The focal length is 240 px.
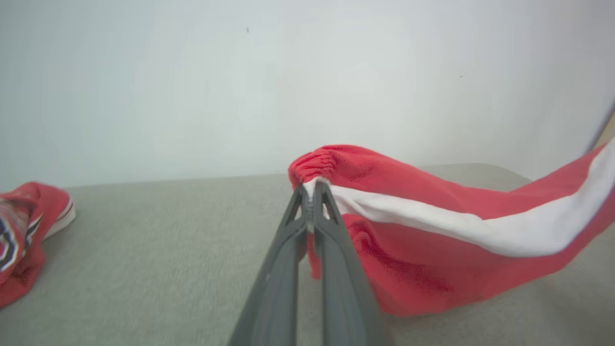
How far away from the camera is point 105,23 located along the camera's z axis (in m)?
0.420

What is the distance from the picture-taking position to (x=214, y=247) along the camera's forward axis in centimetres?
26.5

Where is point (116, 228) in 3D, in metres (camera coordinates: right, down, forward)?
(-0.240, 0.056, 0.286)

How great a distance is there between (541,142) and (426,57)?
693 mm

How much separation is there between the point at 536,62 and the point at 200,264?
3.594 ft

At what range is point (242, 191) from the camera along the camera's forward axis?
1.252ft

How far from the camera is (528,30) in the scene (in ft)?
2.173

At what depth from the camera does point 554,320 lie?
220 millimetres

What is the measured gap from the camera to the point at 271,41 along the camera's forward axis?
50.9cm

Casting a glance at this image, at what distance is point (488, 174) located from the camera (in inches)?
21.91

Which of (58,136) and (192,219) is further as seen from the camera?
(58,136)

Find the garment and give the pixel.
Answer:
(432, 250)

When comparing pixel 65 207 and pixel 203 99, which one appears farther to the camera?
pixel 203 99

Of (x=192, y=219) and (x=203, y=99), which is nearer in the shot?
(x=192, y=219)

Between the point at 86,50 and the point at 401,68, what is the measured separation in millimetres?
705

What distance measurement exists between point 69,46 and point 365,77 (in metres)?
0.632

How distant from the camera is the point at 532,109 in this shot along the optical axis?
0.804m

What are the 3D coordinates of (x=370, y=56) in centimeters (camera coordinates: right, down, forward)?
(15.7, -32.0, 58.0)
